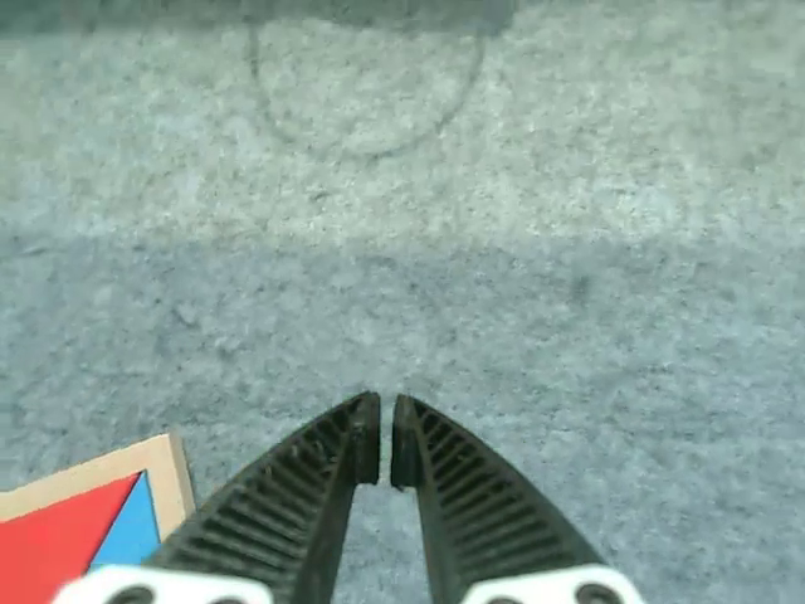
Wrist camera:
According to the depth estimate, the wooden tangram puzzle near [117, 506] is 18 cm from the camera.
